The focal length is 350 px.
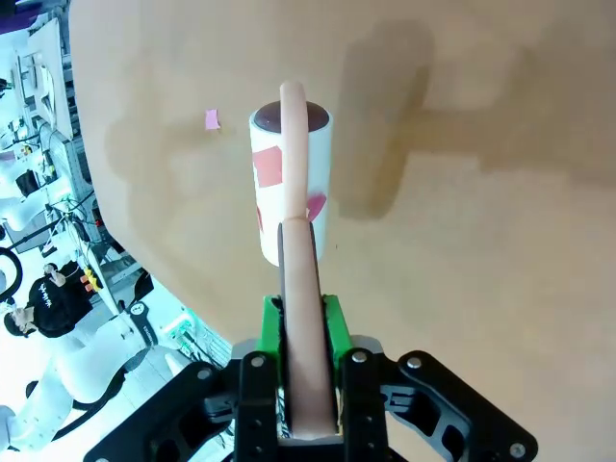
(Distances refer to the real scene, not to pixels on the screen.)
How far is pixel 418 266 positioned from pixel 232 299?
307 millimetres

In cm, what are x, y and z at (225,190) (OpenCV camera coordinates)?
(-9.3, -5.5, 38.4)

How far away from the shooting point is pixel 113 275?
1.89m

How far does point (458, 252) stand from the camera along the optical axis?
232 mm

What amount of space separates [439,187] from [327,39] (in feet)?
0.43

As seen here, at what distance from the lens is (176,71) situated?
0.35 meters

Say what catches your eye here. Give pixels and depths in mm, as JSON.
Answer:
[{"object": "lint roller", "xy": [290, 184], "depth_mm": 161}, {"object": "scrap", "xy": [213, 119], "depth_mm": 346}]

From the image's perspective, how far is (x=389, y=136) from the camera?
0.754 ft

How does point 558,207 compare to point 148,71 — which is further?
point 148,71

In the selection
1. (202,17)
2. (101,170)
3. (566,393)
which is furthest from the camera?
(101,170)

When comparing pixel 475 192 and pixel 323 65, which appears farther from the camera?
pixel 323 65

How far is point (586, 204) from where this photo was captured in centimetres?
15.8

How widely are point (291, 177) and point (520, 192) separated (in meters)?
0.14

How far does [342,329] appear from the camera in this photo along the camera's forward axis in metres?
0.13

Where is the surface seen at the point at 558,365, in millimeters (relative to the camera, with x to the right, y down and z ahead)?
(191, 97, 205)

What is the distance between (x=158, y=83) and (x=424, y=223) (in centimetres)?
36.6

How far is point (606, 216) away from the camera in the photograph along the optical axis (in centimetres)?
15.1

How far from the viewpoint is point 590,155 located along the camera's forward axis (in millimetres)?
146
